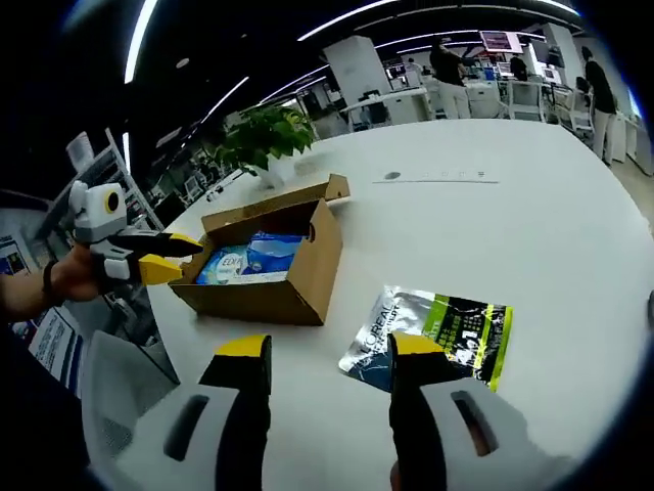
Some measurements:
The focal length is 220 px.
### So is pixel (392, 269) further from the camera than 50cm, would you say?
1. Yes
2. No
2

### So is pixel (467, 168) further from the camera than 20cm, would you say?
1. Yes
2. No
1

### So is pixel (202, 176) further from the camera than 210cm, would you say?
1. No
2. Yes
2

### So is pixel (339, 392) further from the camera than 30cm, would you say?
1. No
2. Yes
1

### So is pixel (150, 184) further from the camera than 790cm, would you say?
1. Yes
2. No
2

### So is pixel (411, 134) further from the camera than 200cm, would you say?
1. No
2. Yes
1

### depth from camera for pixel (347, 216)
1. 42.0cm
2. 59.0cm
1

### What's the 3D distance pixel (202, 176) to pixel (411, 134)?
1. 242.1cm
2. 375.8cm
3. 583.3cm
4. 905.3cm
3

